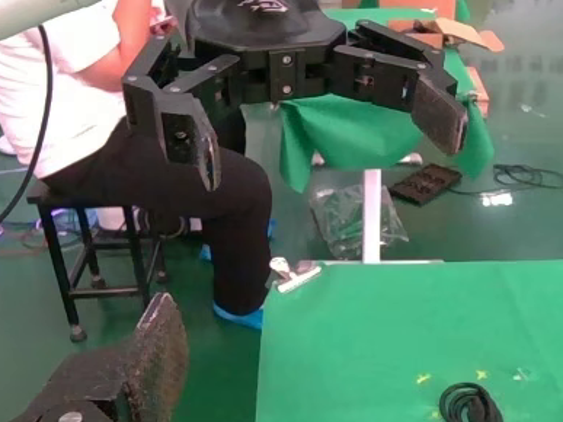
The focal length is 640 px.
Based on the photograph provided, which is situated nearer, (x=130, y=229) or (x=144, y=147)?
(x=144, y=147)

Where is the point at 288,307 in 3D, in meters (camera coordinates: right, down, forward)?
(0.011, 0.127, 0.823)

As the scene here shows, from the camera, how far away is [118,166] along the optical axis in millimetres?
1295

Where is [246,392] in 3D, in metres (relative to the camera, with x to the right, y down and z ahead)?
(-0.086, 0.455, 1.574)

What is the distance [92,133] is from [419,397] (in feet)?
2.97

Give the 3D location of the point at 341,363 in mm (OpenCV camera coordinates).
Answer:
(69, 176, 721)

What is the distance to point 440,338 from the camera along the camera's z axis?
0.75 meters

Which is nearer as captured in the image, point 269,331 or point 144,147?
point 269,331

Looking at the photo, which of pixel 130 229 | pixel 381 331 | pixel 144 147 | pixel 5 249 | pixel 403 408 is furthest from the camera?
pixel 5 249

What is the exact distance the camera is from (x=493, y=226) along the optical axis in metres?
2.18

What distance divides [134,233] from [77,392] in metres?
1.72

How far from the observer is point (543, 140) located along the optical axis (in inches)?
107.94

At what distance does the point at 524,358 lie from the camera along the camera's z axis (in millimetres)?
702

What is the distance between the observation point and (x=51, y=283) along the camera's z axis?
2125 mm

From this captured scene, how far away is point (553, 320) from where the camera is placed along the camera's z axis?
0.76m

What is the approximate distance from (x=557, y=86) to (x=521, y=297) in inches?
113.47

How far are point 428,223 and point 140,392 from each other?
2156 millimetres

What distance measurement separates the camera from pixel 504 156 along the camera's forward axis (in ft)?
8.65

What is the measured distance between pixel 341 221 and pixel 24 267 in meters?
1.08

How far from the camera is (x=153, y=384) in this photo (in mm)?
123

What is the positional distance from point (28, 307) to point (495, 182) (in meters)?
1.72

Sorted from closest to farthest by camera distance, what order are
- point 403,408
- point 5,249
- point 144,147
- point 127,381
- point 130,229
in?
point 127,381 < point 403,408 < point 144,147 < point 130,229 < point 5,249

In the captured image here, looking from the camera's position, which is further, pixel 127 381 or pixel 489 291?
pixel 489 291
